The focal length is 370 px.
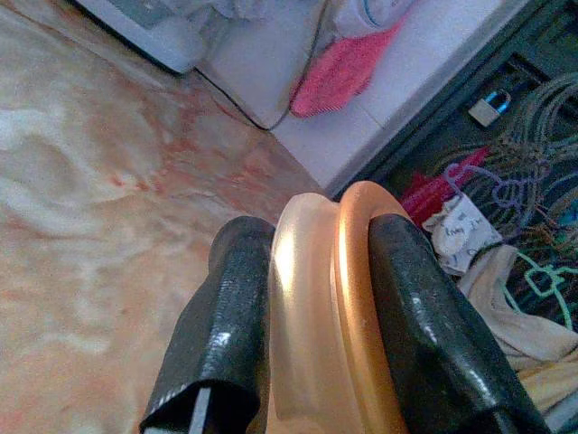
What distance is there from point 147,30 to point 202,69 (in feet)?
0.69

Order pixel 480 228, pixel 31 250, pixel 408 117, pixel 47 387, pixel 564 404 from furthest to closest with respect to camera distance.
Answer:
1. pixel 408 117
2. pixel 480 228
3. pixel 564 404
4. pixel 31 250
5. pixel 47 387

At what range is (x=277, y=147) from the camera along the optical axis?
0.69 metres

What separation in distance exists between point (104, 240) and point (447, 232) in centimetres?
53.5

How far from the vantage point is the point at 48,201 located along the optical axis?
0.796 feet

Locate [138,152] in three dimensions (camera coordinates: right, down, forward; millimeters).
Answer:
(-148, -62, 357)

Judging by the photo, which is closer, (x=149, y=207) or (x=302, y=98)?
(x=149, y=207)

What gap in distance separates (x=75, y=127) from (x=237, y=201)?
0.18m

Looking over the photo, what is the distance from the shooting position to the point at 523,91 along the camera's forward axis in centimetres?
66.6

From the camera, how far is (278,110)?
0.80 metres

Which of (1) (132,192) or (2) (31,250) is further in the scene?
(1) (132,192)

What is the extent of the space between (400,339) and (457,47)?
0.76 m

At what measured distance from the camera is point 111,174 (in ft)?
1.00

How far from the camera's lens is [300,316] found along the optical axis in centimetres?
7.1

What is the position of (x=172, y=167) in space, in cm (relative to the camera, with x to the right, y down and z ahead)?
(-12.1, -5.0, 38.0)

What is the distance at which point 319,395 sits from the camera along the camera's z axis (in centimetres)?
6.6

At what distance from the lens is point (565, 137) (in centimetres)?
63.9

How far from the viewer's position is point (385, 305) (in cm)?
7.1

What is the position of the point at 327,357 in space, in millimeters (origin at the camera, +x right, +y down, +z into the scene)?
(7, 26, 68)

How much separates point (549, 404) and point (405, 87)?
0.57 metres

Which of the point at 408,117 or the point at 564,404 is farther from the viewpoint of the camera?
the point at 408,117

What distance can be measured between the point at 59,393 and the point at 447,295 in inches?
7.34

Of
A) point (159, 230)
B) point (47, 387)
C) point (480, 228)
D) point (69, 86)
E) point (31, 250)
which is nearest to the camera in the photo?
point (47, 387)
